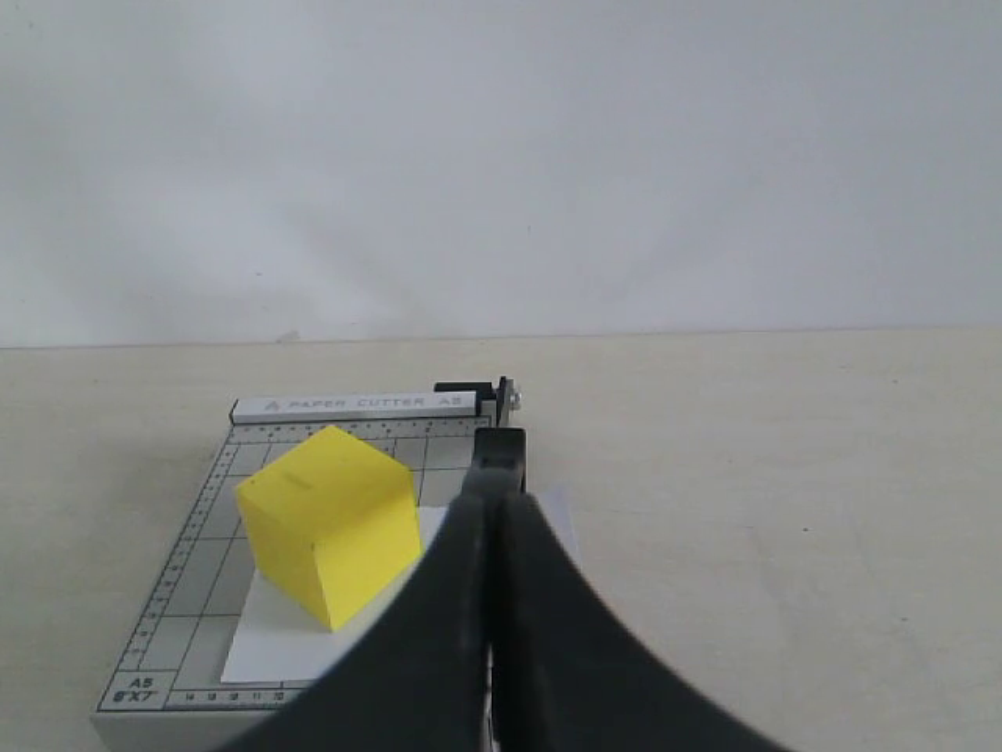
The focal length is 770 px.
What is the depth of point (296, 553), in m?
0.358
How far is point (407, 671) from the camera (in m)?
0.072
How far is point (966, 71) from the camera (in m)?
0.515
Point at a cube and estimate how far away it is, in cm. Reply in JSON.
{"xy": [329, 524], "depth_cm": 35.2}
